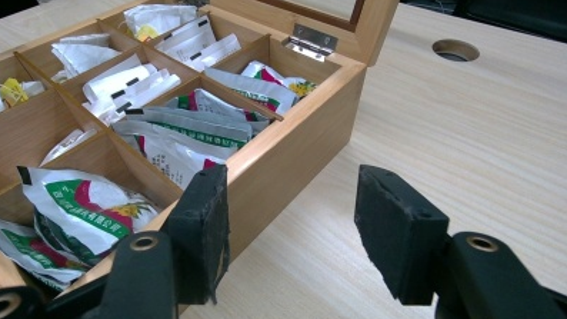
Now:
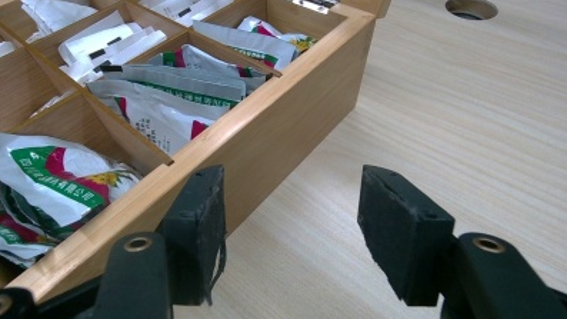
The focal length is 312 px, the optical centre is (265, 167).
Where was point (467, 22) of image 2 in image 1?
[452, 63]
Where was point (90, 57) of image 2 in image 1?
[112, 97]
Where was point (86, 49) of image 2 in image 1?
[107, 88]
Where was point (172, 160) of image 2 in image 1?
hidden
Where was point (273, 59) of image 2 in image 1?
[275, 102]
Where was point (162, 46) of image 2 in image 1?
[177, 89]
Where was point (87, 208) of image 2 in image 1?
[115, 238]
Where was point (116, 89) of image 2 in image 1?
[136, 129]
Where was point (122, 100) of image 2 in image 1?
[140, 138]
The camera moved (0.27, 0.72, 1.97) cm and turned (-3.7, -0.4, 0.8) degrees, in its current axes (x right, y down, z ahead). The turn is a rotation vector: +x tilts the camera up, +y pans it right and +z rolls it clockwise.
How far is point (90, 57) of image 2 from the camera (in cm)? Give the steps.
Same point in image 1: (112, 97)
Lens distortion: small
Without the rotation = (112, 97) rotated by (3.7, 0.4, -0.8) degrees = (111, 78)
Parallax in x = 111 − 90 = 21 px
Pixels from centre = 111 − 265 = -154 px
Depth = (focal length × move right − pixels from centre × move ahead) / parallax = (312 × 0.27 − (-154) × 1.97) / 21 = (84.24 − (-303.38)) / 21 = 387.62 / 21 = 18.5 cm
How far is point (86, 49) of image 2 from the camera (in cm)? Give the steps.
Same point in image 1: (107, 88)
Lens distortion: small
Without the rotation = (107, 88) rotated by (3.7, 0.4, -0.8) degrees = (106, 69)
Parallax in x = 106 − 86 = 20 px
Pixels from centre = 106 − 265 = -159 px
Depth = (focal length × move right − pixels from centre × move ahead) / parallax = (312 × 0.27 − (-159) × 1.97) / 20 = (84.24 − (-313.23)) / 20 = 397.47 / 20 = 19.9 cm
